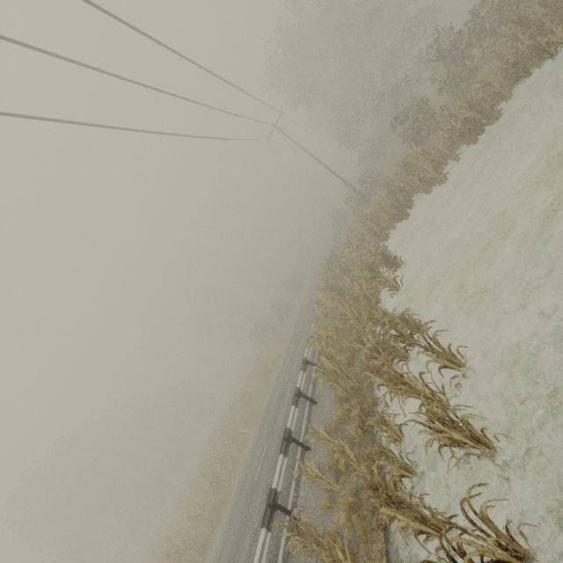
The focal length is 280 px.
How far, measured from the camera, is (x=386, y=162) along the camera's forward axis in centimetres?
3419

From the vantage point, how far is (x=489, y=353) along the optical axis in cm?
600

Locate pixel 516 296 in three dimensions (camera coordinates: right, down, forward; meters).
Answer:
(5.17, 0.32, 6.18)

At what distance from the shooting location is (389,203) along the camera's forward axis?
49.7ft

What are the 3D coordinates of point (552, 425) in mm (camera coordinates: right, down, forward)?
(4067, 2156, 4219)

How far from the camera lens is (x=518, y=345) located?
548cm

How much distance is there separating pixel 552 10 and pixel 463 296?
11.5m

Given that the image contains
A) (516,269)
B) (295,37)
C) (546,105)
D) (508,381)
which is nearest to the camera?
(508,381)

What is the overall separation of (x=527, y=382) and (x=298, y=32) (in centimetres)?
3337

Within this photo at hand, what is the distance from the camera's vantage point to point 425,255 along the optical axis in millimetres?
11672

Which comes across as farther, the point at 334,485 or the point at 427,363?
the point at 334,485

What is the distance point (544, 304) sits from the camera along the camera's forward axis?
545cm

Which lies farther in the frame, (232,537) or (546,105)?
(232,537)

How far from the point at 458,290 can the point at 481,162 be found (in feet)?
20.9

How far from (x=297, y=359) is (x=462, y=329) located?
11.5 meters

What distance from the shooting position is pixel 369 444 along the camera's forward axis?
688 centimetres

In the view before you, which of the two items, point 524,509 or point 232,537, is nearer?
point 524,509

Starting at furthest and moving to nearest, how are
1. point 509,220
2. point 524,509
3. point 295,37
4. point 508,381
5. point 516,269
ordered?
1. point 295,37
2. point 509,220
3. point 516,269
4. point 508,381
5. point 524,509

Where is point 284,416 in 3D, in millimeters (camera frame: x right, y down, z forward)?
(145, 6360, 13258)

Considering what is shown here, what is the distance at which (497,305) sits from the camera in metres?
6.54
